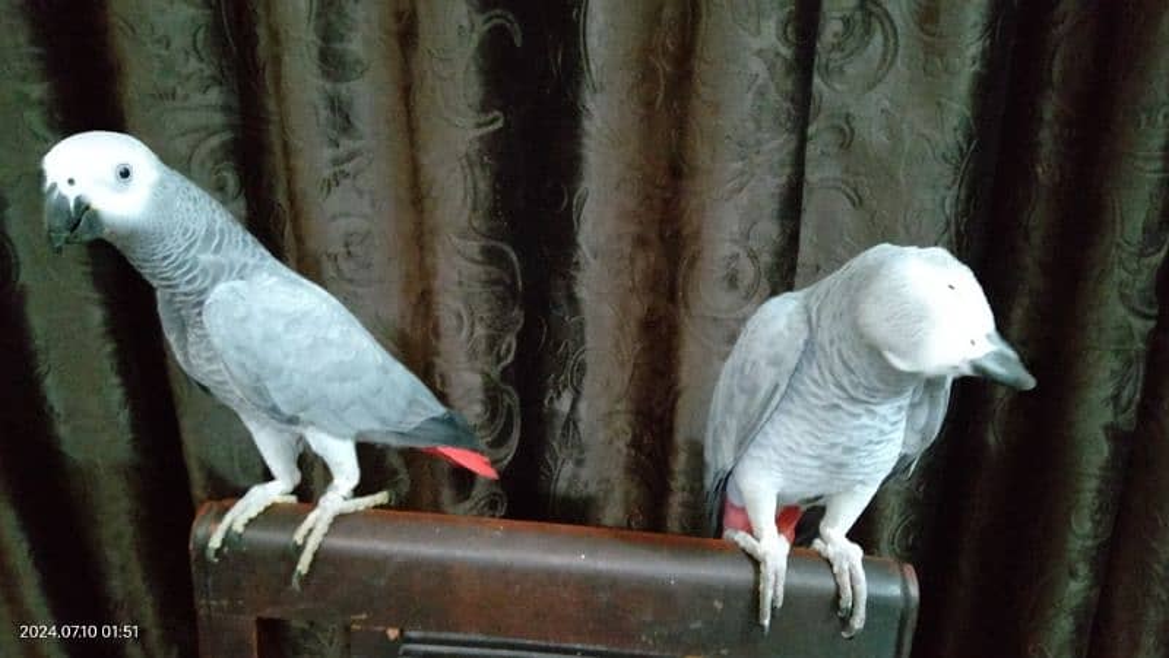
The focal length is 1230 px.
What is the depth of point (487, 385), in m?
0.923
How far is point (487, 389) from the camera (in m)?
0.924
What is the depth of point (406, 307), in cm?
90.8
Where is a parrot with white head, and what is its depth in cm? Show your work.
Pixel: (249, 329)
Opposite edges: (65, 141), (481, 474)
Size in the image = sqrt((481 - 65)**2 + (474 - 141)**2) = 533 px
Real size ~ 30.0 cm
Distance from the camera = focal length * real size / size in the image = 1230 * 30.0 / 533 = 69.2 cm
